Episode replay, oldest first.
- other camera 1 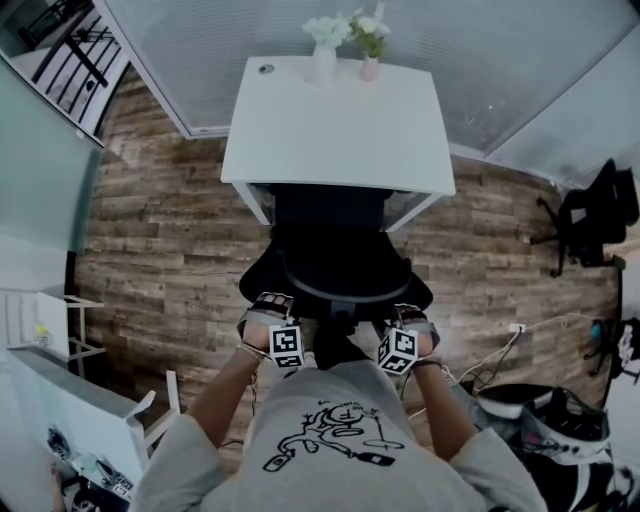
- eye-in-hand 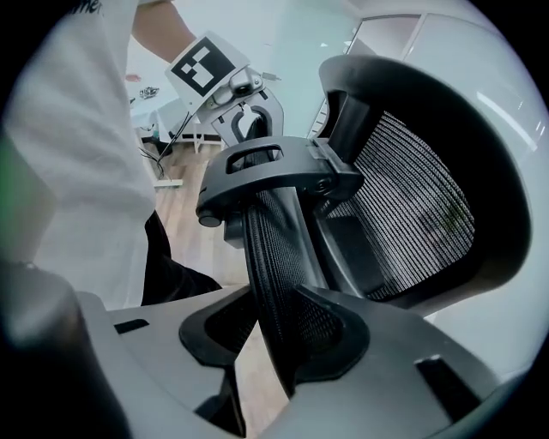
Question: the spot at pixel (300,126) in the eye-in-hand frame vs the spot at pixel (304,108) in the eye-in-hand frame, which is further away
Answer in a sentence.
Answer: The spot at pixel (300,126) in the eye-in-hand frame, it's more distant.

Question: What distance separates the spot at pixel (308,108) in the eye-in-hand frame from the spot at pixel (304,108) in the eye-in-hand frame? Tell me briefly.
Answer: About 0.2 ft.

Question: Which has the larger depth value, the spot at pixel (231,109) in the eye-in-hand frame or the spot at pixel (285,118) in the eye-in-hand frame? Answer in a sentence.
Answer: The spot at pixel (285,118) in the eye-in-hand frame is further.

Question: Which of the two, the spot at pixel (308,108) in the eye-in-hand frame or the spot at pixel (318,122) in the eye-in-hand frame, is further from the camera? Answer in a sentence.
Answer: The spot at pixel (318,122) in the eye-in-hand frame is further away.

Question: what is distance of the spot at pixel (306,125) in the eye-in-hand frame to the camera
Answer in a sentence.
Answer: I'd estimate 5.4 ft.

